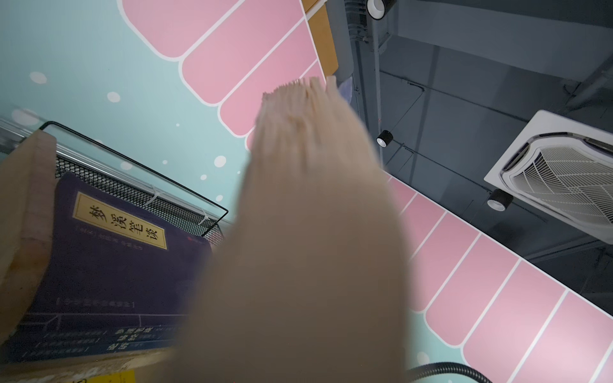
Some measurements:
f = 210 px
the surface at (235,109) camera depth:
0.510 m
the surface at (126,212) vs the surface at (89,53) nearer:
the surface at (126,212)
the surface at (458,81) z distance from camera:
2.571 m
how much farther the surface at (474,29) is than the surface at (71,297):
1.421 m
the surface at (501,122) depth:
2.507 m
